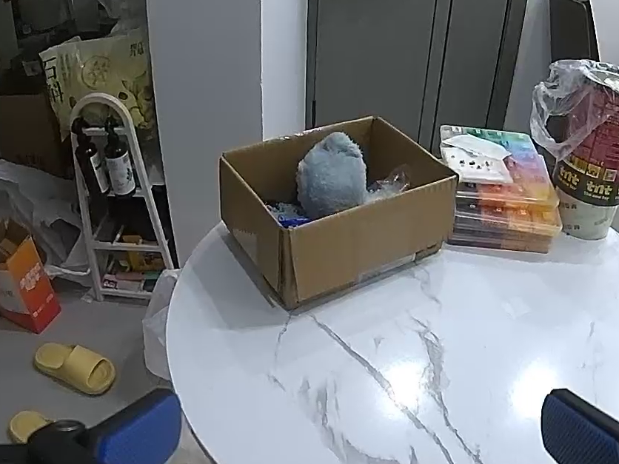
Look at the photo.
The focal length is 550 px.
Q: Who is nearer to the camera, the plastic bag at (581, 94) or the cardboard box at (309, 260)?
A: The cardboard box
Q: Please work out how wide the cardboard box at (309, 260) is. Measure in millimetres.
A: 230mm
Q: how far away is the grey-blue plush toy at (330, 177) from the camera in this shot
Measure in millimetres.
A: 572mm
